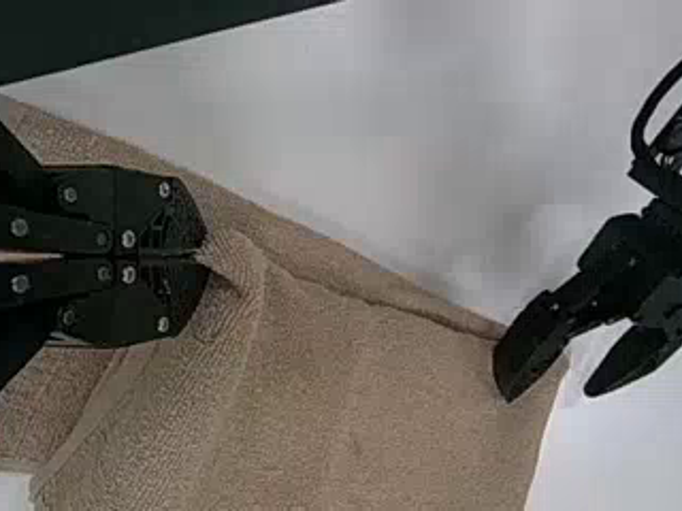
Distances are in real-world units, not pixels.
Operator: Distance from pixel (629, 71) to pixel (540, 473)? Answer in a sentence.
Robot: distance from pixel (540, 473) to pixel (629, 71) is roughly 36.0 centimeters
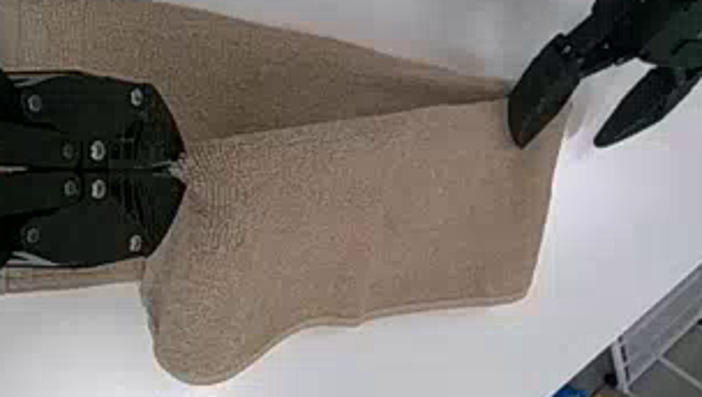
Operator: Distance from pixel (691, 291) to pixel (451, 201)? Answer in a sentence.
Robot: distance from pixel (451, 201) to pixel (691, 291) is roughly 218.8 centimeters
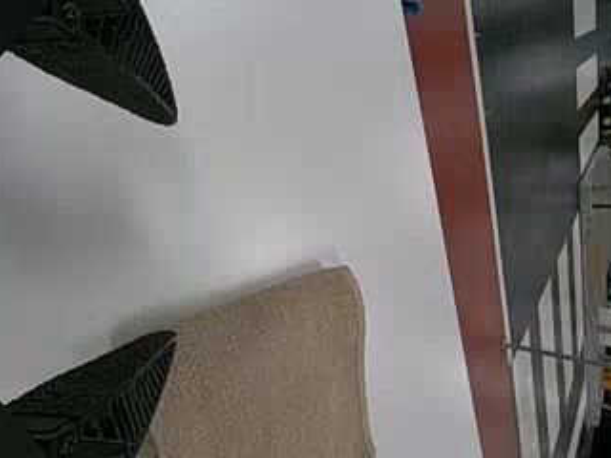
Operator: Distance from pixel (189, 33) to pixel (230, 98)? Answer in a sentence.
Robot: distance from pixel (230, 98) to pixel (189, 33) is roughly 4.3 centimeters
